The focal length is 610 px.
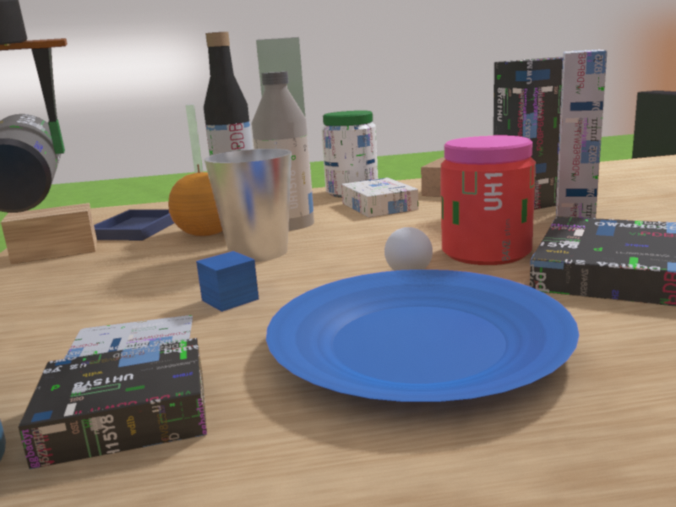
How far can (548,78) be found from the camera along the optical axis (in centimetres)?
68.9

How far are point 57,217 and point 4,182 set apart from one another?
14.4 centimetres

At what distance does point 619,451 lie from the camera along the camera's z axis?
29.2 centimetres

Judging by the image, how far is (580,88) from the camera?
57.6 cm

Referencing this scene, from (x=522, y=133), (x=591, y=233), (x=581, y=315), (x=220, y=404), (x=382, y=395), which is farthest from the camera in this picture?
(x=522, y=133)

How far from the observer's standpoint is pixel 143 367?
350 mm

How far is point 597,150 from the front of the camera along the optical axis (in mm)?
588

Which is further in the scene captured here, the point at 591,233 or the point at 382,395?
the point at 591,233

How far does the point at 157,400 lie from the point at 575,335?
9.71 inches

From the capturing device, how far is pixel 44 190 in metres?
0.53

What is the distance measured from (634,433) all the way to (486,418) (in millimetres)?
72

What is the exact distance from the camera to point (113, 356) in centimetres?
36.6

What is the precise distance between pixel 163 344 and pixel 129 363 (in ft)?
0.09

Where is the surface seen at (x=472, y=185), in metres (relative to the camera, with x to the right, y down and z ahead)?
(0.118, -0.060, 0.531)

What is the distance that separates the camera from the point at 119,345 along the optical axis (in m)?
0.44

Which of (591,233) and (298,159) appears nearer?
(591,233)

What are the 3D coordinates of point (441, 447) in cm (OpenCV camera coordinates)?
(5.2, 9.7, 30.4)
